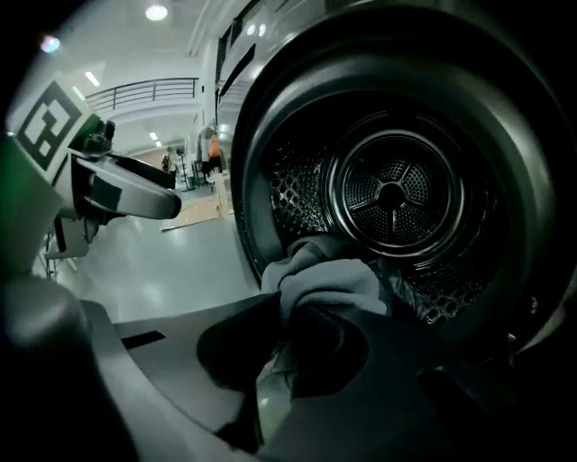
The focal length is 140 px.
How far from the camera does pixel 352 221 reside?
59.0 centimetres

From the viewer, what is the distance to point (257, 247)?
30.5 centimetres

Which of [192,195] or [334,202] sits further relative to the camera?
[192,195]

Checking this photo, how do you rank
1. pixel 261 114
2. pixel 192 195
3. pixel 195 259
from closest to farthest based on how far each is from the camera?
pixel 261 114, pixel 195 259, pixel 192 195

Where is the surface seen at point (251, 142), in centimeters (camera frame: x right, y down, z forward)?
(-5.5, -13.0, 18.0)

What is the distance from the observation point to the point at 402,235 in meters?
0.434

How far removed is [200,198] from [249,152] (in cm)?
262.9

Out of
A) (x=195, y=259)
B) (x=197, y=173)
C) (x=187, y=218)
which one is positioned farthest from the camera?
(x=197, y=173)

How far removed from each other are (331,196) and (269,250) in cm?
41.0

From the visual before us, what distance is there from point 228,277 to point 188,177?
14.044ft

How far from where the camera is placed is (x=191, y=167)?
341.2 cm

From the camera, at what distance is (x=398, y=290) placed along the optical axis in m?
0.261

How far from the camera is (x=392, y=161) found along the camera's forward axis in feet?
1.257

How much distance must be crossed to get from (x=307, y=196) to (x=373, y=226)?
12.02 inches

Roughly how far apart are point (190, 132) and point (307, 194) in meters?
5.358

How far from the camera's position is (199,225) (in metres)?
1.299

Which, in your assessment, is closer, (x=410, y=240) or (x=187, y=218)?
(x=410, y=240)

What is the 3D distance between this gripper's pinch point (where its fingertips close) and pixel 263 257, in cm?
21.6

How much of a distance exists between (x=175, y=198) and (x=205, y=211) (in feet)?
6.074

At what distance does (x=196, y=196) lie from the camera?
2.396m

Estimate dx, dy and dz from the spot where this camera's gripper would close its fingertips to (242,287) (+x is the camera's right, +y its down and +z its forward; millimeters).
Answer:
(-237, 257, 566)

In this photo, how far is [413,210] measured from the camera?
1.253 ft

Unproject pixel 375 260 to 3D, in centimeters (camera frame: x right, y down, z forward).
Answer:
(26.0, 9.3, 36.0)

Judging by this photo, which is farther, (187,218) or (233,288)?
(187,218)

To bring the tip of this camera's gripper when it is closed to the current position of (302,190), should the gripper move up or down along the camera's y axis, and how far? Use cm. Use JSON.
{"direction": "up", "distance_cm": 19.4}

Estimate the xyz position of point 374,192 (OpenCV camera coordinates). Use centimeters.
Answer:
(33.9, -14.3, 47.3)

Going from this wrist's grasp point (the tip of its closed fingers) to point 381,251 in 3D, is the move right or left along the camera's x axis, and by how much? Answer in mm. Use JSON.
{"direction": "right", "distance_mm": 397}
